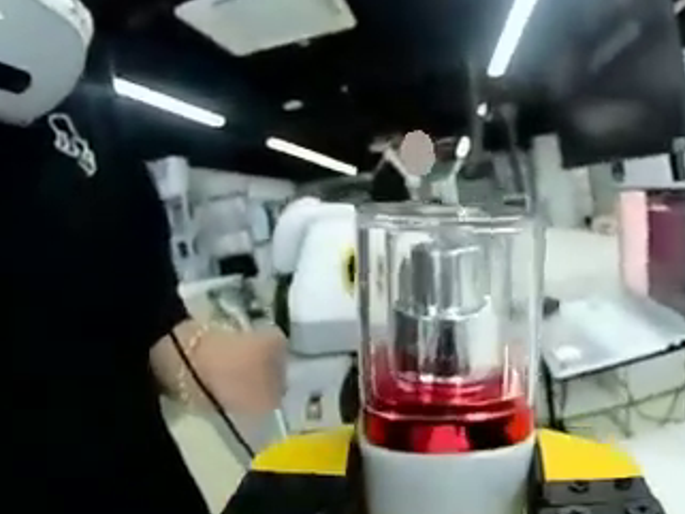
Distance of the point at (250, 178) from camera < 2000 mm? No
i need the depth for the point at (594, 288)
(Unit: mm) 939
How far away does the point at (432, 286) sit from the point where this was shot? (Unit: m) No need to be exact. 0.08
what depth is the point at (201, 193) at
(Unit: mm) 5666
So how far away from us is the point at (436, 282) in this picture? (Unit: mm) 83
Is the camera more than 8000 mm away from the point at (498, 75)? No
